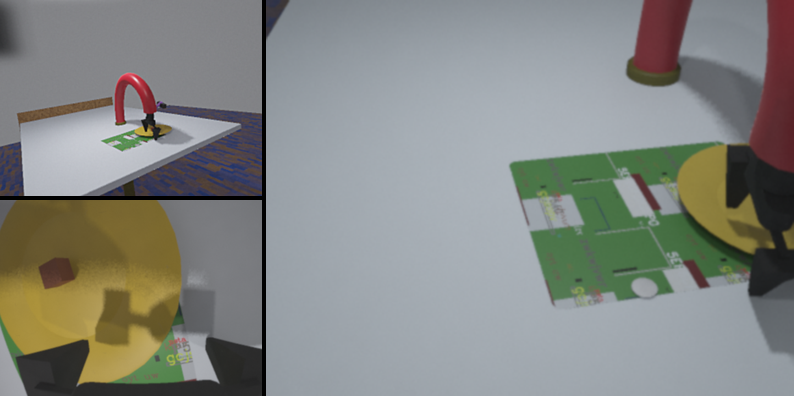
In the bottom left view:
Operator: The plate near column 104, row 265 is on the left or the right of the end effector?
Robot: Left.
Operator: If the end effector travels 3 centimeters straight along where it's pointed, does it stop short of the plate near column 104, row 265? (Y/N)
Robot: N.
